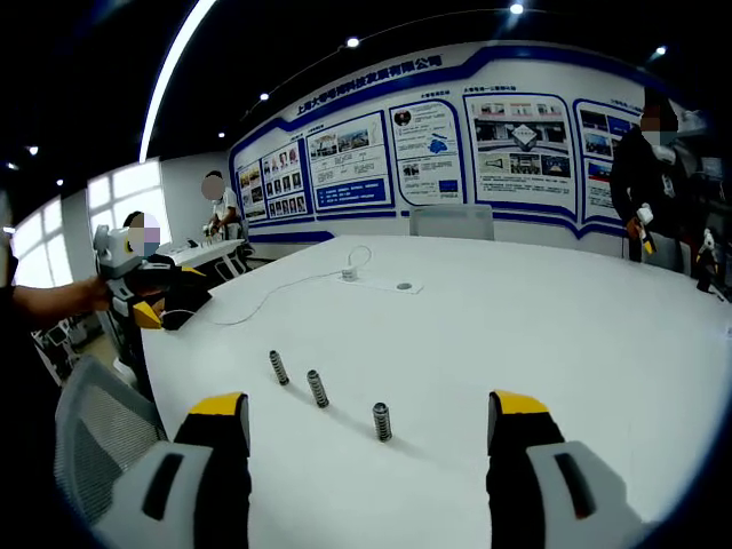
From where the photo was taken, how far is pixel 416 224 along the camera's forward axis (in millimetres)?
1184

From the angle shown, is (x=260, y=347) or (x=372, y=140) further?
(x=372, y=140)

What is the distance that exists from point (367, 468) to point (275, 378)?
212 millimetres

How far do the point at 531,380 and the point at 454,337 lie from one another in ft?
0.510

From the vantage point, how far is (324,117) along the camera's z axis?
7.853 feet

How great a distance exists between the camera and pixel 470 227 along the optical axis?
1.097 m

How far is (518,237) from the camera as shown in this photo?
1.828 m

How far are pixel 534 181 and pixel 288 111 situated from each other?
3.176 m

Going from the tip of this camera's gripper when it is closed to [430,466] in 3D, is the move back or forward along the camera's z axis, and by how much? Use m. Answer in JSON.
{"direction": "forward", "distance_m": 0.061}

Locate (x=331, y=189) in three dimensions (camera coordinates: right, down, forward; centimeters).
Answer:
(-47.7, -115.6, 277.9)

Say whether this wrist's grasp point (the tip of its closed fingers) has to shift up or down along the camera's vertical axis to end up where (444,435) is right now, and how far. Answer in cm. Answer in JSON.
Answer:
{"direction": "down", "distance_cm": 10.7}

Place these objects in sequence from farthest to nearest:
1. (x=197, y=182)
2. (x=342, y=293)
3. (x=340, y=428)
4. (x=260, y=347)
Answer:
1. (x=197, y=182)
2. (x=342, y=293)
3. (x=260, y=347)
4. (x=340, y=428)

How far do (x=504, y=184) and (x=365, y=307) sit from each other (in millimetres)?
1891

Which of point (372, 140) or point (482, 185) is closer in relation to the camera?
point (482, 185)

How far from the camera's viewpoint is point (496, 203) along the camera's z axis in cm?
182.6

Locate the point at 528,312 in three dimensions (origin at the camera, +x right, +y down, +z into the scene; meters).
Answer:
(0.324, 0.060, 0.413)

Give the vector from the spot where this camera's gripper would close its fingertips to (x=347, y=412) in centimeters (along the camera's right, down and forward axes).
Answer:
(-3.3, 10.0, 14.6)

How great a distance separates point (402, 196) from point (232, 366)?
2.289m

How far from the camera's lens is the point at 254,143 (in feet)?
10.703

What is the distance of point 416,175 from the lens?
7.036 ft

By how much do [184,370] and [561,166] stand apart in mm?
2462

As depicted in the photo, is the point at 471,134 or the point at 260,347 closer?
the point at 260,347

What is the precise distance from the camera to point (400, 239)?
1142 millimetres

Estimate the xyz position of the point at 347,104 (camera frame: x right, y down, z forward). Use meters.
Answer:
(-0.259, -2.021, 2.173)

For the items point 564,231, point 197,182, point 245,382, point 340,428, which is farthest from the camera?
point 197,182

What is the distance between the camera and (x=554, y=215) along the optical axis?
1552 millimetres

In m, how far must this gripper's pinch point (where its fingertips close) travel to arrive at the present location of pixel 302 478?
0.170
